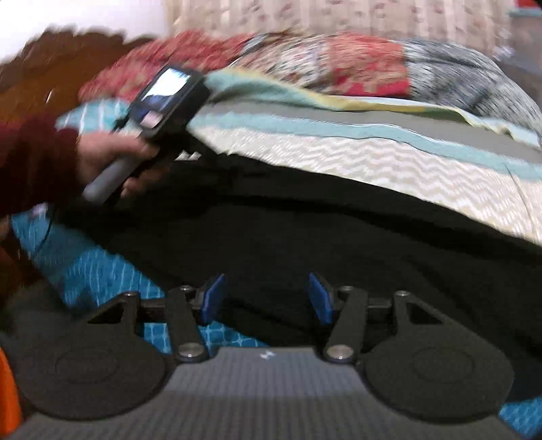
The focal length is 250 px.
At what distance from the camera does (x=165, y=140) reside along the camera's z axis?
0.793ft

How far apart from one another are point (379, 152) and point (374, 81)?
352mm

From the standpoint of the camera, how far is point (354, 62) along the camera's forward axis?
0.572 meters

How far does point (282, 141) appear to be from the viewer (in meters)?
0.493

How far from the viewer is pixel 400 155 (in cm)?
35.4

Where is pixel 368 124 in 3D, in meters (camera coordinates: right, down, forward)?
(0.218, -0.194, 0.479)

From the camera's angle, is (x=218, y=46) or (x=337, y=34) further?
(x=218, y=46)

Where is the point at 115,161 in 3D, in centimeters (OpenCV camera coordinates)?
(-16.1, -5.9, 23.4)

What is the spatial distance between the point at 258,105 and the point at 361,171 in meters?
0.460

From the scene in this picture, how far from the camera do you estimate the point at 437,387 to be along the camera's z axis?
3.5 centimetres

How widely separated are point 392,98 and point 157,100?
0.589m

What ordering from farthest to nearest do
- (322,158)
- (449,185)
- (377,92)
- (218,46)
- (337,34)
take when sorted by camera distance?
1. (218,46)
2. (337,34)
3. (377,92)
4. (322,158)
5. (449,185)

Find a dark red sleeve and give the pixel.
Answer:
(37, 162)

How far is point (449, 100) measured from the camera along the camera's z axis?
0.504m

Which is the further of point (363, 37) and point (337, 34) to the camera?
point (337, 34)

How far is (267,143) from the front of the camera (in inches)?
19.65

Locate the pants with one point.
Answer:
(305,237)

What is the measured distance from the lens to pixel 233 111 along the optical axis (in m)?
0.714

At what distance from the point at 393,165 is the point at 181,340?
36.0 cm
